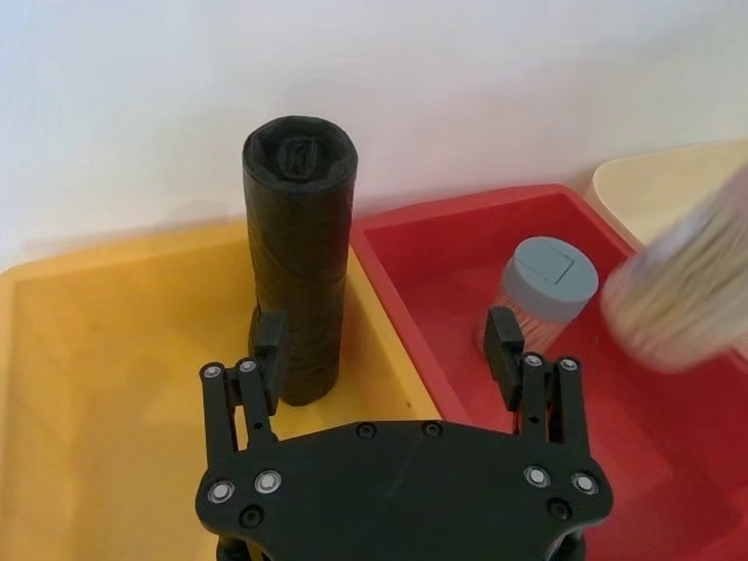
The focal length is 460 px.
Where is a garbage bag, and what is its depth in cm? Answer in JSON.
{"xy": [299, 251], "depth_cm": 18.2}
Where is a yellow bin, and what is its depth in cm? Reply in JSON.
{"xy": [105, 386], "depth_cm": 26.4}
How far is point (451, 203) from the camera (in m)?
0.328
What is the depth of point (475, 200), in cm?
33.5
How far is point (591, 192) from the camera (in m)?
0.355
